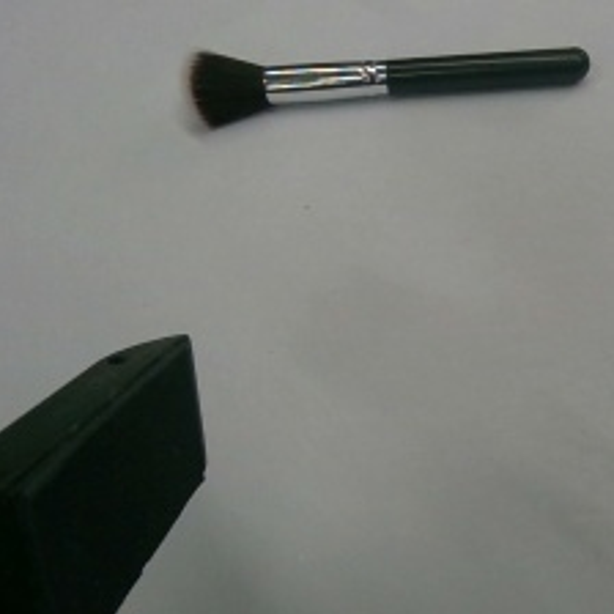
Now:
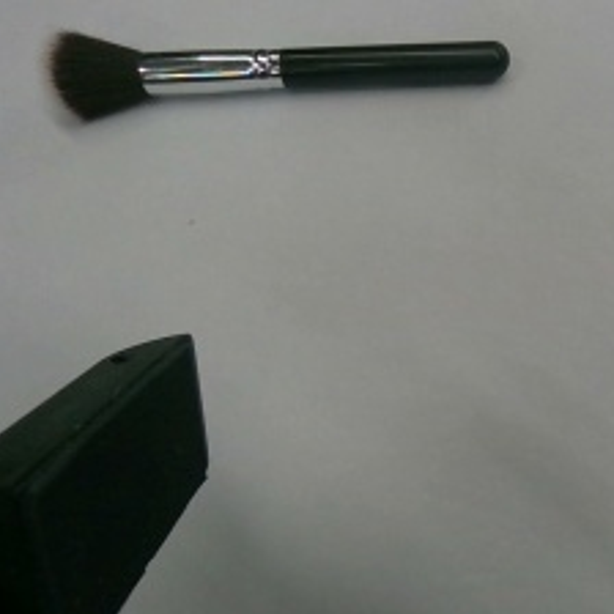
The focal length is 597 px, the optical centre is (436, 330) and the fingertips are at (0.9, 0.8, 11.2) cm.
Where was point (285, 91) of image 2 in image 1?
[388, 97]
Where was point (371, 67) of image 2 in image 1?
[465, 72]
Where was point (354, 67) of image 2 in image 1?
[451, 73]
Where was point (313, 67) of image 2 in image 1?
[415, 74]
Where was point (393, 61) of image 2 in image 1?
[485, 67]
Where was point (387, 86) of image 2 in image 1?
[479, 90]
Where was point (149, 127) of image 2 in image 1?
[266, 132]
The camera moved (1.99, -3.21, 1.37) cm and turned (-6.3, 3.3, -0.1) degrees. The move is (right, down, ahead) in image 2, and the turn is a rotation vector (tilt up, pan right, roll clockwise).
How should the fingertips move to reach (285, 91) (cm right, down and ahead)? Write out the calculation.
Match in image 1: (388, 97)
Lens distortion: small
Corrected for the turn = (388, 97) rotated by (6.3, -3.3, 0.1) degrees = (350, 16)
Parallax in y = 16 - 91 = -75 px
Pixels from centre = 16 - 330 = -314 px
Depth = (focal length * move down - pixels from centre * move ahead) / parallax = (597 * (-3.21) - (-314) * 1.37) / (-75) = (-1916.37 - (-430.18)) / (-75) = -1486.19 / (-75) = 19.8 cm
Right of the camera = (x - centre x) * depth / focal length = (285 - 436) * 19.8 / 597 = -5.0 cm
Down from the camera = (y - centre y) * depth / focal length = (91 - 330) * 19.8 / 597 = -7.9 cm
From the fingertips = (right, down, depth) - fingertips = (-5.0, -7.9, 19.8) - (0.9, 0.8, 11.2) = (-5.9, -8.7, 8.6) cm
Would the fingertips close on that exact spot? no
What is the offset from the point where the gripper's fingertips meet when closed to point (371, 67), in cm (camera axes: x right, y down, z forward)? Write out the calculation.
Match in image 1: (465, 72)
Lens distortion: small
Corrected for the turn = (465, 72) rotated by (6.3, -3.3, 0.1) degrees = (432, -10)
Parallax in y = -10 - 67 = -77 px
Pixels from centre = -10 - 330 = -340 px
Depth = (focal length * move down - pixels from centre * move ahead) / parallax = (597 * (-3.21) - (-340) * 1.37) / (-77) = (-1916.37 - (-465.8)) / (-77) = -1450.57 / (-77) = 18.8 cm
Right of the camera = (x - centre x) * depth / focal length = (371 - 436) * 18.8 / 597 = -2.0 cm
Down from the camera = (y - centre y) * depth / focal length = (67 - 330) * 18.8 / 597 = -8.3 cm
From the fingertips = (right, down, depth) - fingertips = (-2.0, -8.3, 18.8) - (0.9, 0.8, 11.2) = (-2.9, -9.1, 7.6) cm
Would the fingertips close on that exact spot? no
